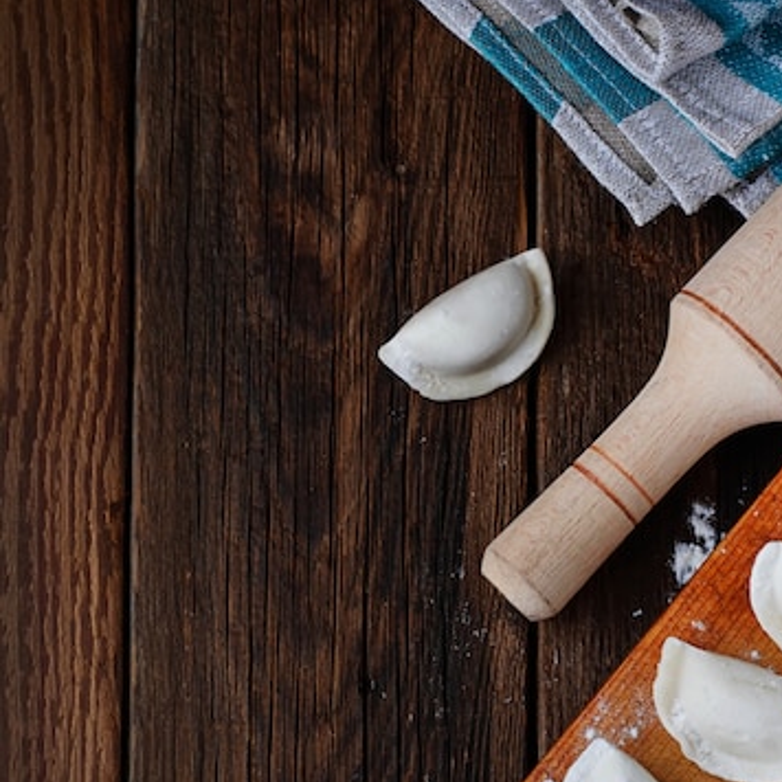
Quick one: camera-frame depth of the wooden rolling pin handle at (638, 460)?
64.8 cm
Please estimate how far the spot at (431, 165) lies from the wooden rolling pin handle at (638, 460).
11.6 cm
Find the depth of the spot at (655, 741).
65.9 cm
